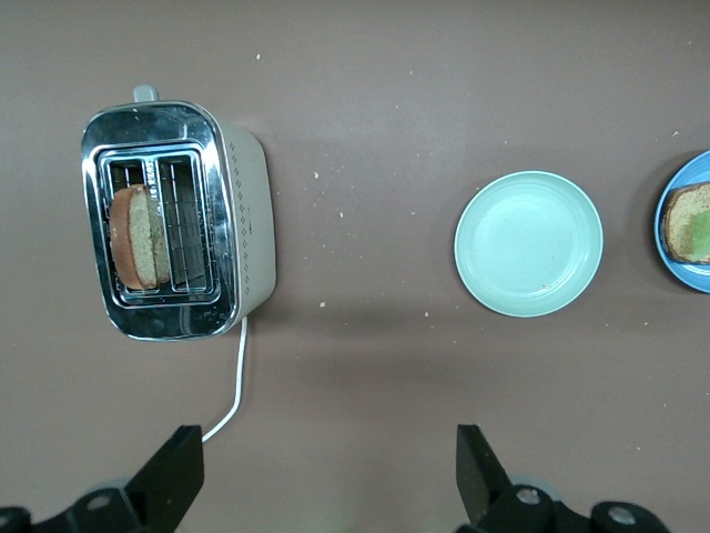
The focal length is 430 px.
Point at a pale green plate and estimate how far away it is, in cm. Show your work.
Pixel: (529, 243)
Edges: (454, 244), (604, 244)
Apparent span = 604 - 454 = 150 px
Real span ~ 20.0 cm
Depth = focal length * real span / apparent span = 430 * 20.0 / 150 = 57.3 cm
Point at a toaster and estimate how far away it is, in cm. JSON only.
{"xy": [250, 222], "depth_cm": 49.2}
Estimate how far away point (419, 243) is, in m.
0.607
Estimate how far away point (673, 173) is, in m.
0.574
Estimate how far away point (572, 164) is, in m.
0.580
